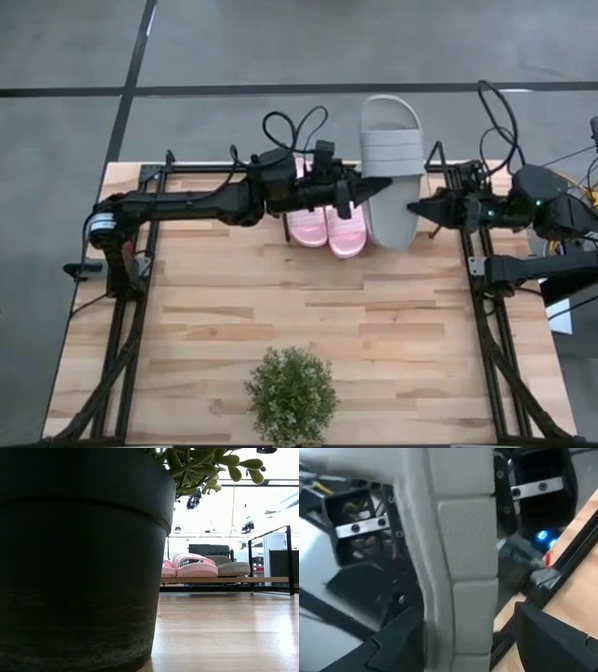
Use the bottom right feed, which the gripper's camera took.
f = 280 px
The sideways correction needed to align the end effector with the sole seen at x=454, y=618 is 1 centimeter left.
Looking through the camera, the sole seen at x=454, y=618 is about 9 centimeters away.
